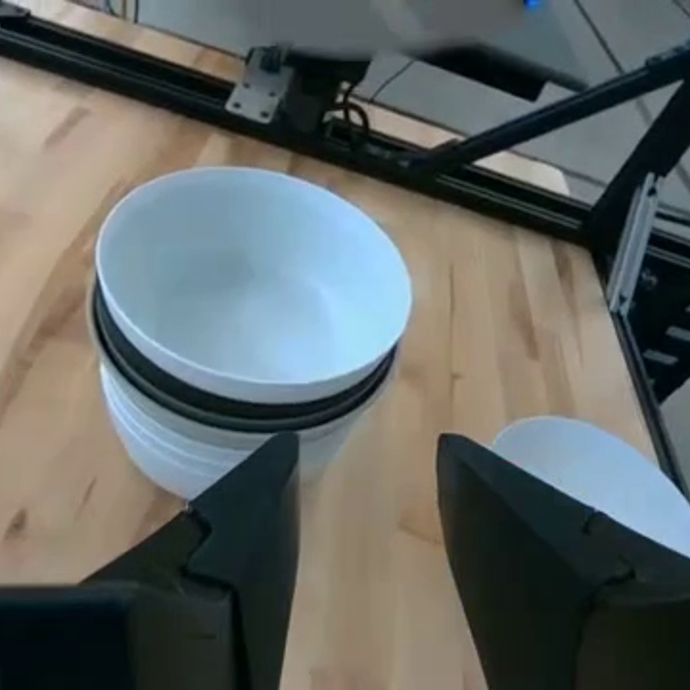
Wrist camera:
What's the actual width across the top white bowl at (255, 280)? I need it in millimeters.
154 millimeters.
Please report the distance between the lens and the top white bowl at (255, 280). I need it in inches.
14.8 inches.
